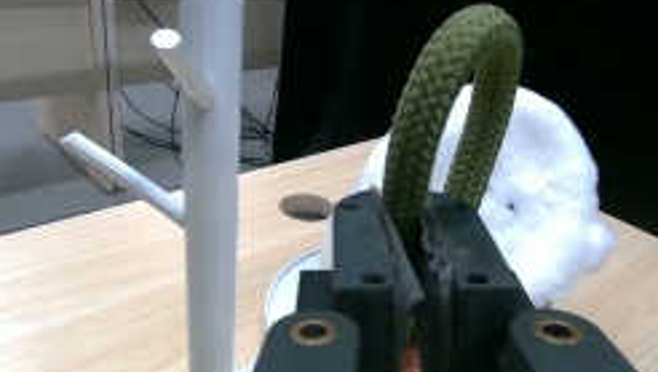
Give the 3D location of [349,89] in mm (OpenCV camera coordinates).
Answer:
(51, -236, 1426)

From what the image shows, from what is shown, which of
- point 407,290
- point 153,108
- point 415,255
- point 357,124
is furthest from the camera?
point 153,108

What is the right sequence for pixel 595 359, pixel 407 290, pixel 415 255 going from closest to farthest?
1. pixel 595 359
2. pixel 407 290
3. pixel 415 255

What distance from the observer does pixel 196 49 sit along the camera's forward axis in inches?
7.26

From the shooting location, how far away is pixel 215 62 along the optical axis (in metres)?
0.187

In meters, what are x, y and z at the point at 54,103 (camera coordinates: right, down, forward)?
(-0.856, -0.259, 1.844)

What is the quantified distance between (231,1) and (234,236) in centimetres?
8.9

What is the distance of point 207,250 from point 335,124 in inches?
50.11

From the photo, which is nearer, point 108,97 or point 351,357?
point 351,357

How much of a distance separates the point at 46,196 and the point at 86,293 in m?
1.426

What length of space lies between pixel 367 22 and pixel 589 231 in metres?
1.140

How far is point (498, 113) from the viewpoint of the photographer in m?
0.116

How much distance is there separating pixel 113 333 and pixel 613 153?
3.170ft

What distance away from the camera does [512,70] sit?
105 millimetres

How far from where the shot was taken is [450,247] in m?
0.089

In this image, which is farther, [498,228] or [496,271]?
[498,228]

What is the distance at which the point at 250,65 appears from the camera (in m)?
1.760

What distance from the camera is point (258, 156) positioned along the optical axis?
1.781 m

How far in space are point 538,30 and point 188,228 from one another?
3.464 feet

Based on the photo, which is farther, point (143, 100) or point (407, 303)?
point (143, 100)

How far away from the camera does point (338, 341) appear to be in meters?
0.069

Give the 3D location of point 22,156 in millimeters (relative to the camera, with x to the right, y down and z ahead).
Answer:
(-959, -92, 1848)

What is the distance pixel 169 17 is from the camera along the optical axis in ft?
5.109
